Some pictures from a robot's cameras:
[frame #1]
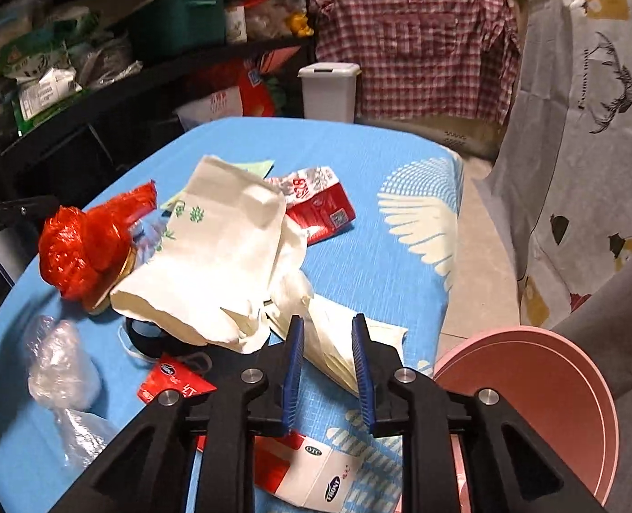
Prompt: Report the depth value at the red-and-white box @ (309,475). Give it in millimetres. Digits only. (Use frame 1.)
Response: 93

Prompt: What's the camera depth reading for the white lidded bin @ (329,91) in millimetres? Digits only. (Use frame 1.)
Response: 847

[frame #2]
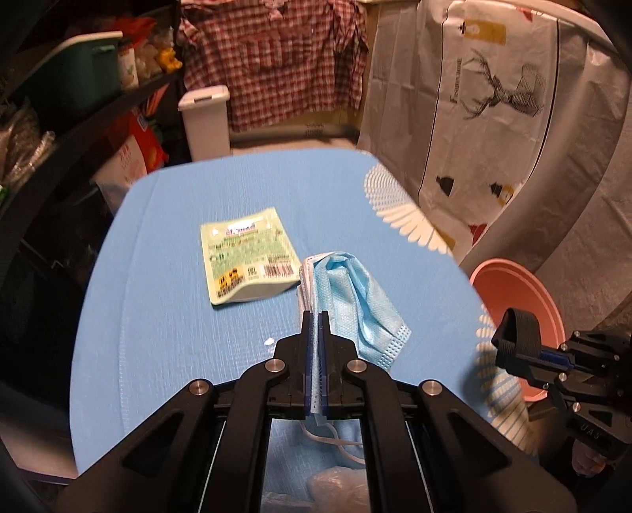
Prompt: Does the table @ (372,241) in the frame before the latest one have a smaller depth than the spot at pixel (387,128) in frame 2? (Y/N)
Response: Y

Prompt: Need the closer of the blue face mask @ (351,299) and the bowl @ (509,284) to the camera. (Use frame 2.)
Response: blue face mask

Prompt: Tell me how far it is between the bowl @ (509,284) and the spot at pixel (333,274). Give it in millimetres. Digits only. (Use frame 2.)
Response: 416

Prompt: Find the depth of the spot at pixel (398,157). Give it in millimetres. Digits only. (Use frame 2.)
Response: 797

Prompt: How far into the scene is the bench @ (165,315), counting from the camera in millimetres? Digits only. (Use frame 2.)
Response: 199

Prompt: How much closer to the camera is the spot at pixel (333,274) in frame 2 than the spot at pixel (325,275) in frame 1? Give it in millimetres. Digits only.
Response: 68

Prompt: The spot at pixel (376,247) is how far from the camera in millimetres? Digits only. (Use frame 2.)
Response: 281

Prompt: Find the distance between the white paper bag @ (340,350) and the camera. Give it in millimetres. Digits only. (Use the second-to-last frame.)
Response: 125

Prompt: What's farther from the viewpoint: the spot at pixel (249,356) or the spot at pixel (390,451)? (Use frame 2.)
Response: spot at pixel (249,356)

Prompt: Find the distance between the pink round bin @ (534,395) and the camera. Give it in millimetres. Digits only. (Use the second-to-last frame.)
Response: 206

